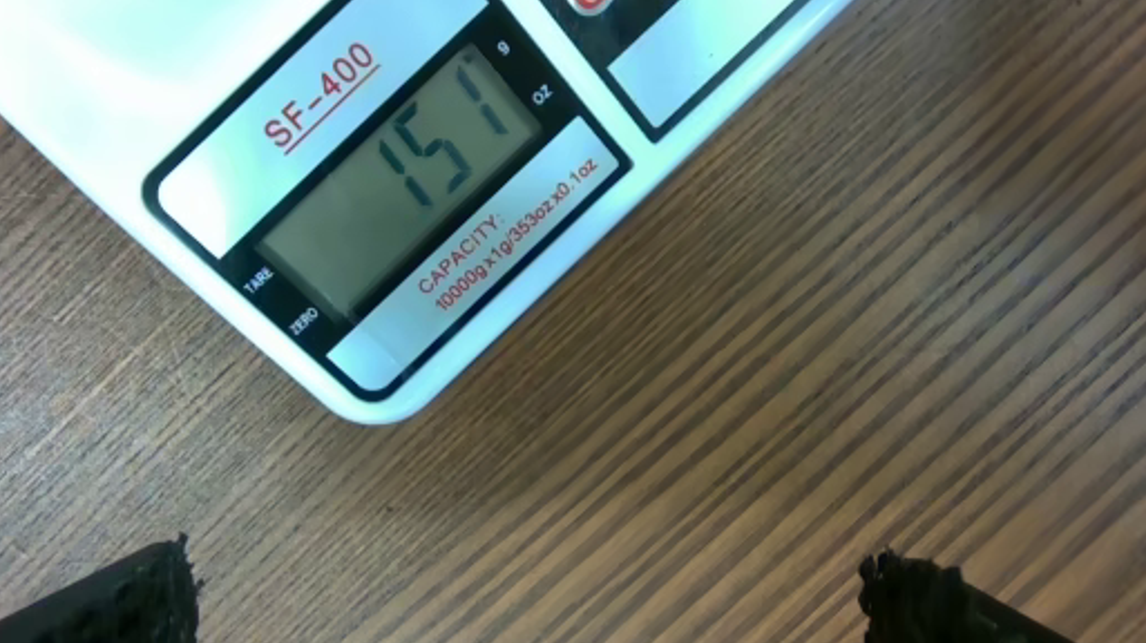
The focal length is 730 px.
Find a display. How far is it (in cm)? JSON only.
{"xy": [454, 130], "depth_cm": 12.9}
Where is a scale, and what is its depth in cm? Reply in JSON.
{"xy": [365, 110], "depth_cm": 12.4}
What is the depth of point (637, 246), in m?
0.157
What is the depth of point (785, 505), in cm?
17.3
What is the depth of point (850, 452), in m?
0.173
